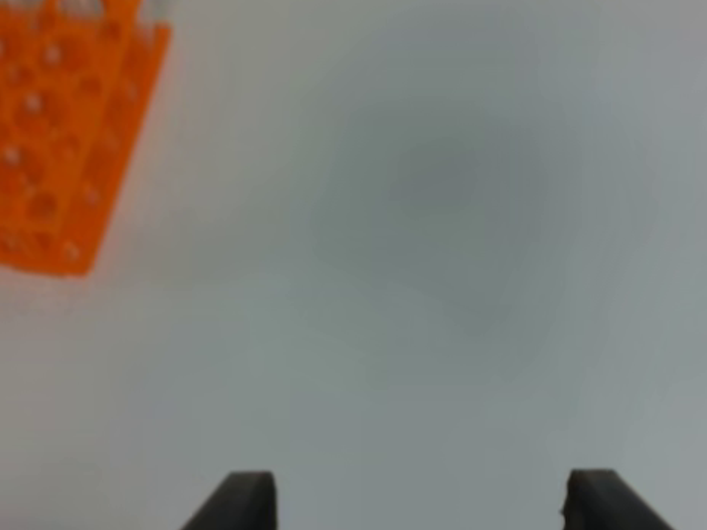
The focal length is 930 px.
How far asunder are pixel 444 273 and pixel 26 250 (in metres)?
0.21

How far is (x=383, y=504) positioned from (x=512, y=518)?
60 millimetres

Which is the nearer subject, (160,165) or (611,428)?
(611,428)

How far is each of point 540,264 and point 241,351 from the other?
0.16 m

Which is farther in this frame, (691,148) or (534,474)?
(691,148)

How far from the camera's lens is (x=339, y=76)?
538 mm

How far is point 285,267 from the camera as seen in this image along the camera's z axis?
0.48 meters

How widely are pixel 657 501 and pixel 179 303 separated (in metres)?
0.25

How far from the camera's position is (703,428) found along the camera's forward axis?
17.18 inches

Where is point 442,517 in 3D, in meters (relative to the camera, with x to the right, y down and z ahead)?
(0.041, 0.116, 0.423)

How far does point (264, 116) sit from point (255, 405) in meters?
0.17

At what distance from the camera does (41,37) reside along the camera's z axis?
501mm

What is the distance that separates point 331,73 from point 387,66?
0.03 m

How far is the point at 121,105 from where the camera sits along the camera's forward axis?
1.697 feet

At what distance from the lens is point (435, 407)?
1.465 feet

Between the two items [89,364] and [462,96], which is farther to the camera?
[462,96]

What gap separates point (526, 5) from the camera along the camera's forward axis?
55.6cm

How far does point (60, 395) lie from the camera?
46.0 centimetres

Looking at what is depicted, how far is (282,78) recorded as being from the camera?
53.9 centimetres

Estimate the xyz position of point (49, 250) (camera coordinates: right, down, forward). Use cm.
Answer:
(-15.5, -0.7, 48.6)

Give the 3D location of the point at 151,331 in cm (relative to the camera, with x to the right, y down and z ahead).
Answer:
(-10.2, 3.4, 47.3)
